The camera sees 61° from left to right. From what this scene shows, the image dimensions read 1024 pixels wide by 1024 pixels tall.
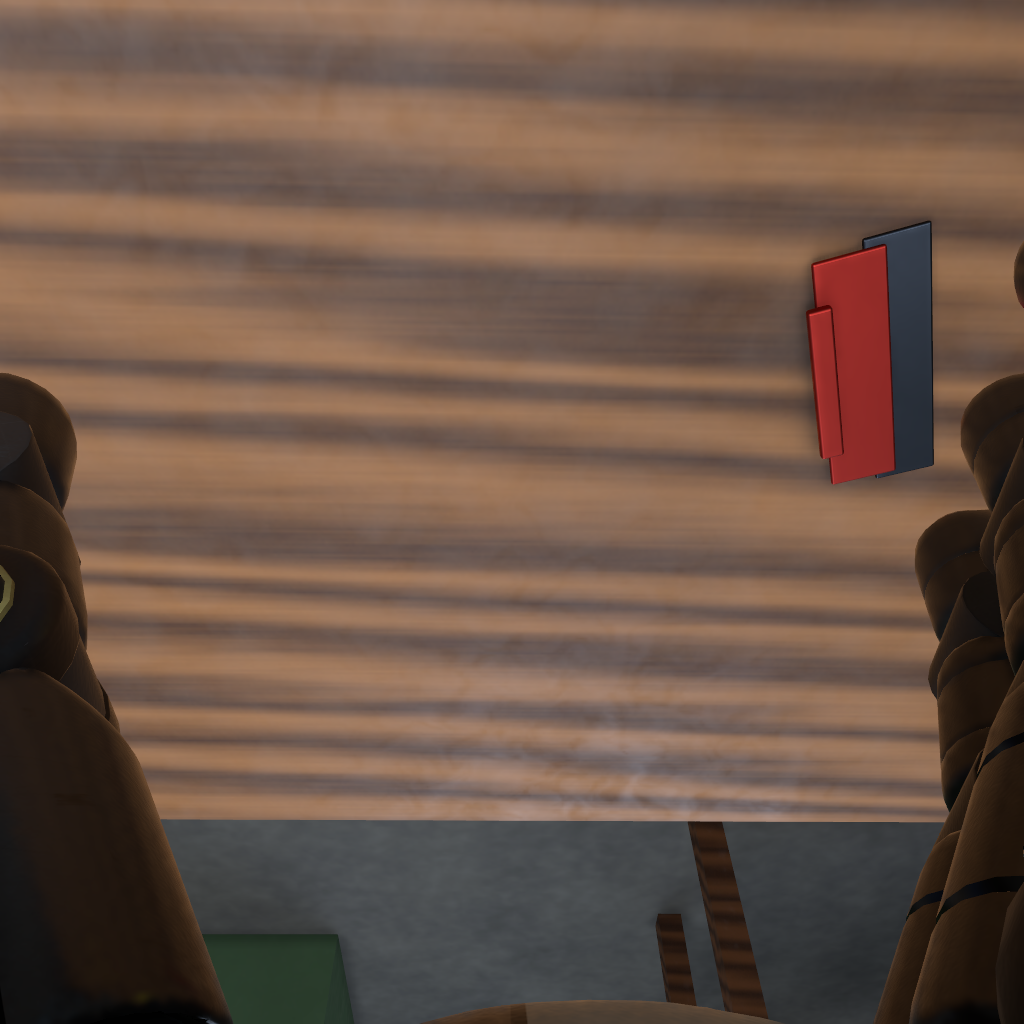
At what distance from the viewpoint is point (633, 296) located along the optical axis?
48.4 cm

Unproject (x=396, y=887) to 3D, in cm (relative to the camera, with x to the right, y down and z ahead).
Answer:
(-29.3, 95.3, 220.8)

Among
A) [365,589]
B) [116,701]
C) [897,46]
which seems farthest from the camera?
[116,701]

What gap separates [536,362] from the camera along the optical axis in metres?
0.507

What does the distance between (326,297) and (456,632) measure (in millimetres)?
262

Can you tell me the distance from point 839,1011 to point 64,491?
3078 millimetres

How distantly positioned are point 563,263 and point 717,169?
0.300 ft

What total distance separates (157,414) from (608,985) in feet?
8.177

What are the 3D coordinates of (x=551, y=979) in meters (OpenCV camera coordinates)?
(0.113, 1.337, 2.486)

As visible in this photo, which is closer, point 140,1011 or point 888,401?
point 140,1011

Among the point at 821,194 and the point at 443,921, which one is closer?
the point at 821,194

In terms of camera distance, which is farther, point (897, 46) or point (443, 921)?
point (443, 921)

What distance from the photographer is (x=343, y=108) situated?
1.401 feet

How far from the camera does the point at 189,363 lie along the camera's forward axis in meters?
0.506

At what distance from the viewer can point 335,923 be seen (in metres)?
2.304

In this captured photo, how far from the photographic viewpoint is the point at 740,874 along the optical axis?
218.7cm

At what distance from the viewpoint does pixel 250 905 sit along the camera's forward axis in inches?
88.58

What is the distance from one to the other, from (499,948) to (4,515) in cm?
256.5

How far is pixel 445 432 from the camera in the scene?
21.03 inches

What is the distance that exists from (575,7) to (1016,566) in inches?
14.69

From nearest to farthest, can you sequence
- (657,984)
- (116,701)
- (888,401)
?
(888,401) → (116,701) → (657,984)

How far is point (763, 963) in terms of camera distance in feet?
8.020

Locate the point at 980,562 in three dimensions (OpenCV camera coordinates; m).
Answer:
(0.086, 0.009, 0.160)
